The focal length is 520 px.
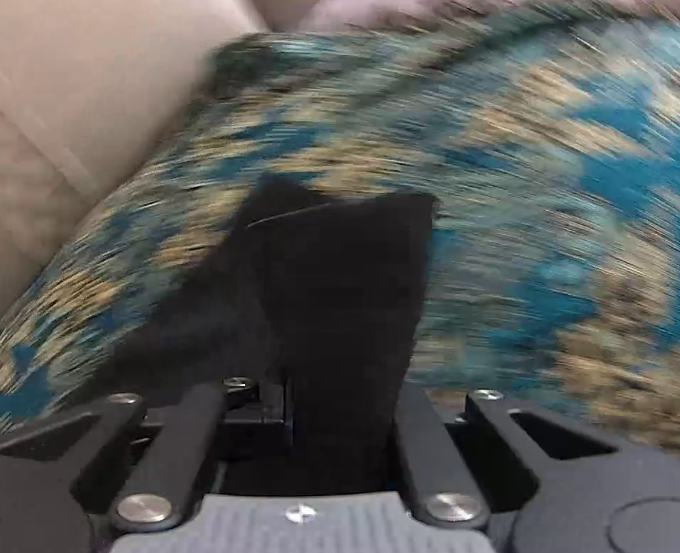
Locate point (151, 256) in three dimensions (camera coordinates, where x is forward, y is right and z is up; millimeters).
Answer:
(280, -103, 10)

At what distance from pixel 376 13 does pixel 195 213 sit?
273 millimetres

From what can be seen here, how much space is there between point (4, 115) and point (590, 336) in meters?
0.47

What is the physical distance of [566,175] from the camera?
0.659ft

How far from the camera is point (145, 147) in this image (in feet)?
1.54

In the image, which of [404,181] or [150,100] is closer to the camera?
[404,181]

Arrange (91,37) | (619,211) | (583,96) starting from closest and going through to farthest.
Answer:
(619,211)
(583,96)
(91,37)

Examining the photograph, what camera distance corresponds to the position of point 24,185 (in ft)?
1.34

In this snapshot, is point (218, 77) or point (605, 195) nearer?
point (605, 195)

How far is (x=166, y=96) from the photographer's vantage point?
47.1 centimetres

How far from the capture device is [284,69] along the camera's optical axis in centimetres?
39.7

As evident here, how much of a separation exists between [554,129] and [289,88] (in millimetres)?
205

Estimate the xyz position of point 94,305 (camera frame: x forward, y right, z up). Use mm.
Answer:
(273, -135, -18)

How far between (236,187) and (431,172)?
11.2cm

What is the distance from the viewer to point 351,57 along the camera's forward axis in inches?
14.08

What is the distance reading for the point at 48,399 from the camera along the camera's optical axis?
0.761ft

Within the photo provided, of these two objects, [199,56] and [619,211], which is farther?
[199,56]

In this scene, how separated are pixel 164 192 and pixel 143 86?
0.19 m

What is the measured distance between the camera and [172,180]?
1.122 feet

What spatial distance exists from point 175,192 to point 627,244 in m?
0.26

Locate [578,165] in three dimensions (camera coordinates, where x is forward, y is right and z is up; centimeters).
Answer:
(20.1, 9.9, 4.4)

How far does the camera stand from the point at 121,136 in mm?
452

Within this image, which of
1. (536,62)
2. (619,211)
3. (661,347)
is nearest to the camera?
(661,347)
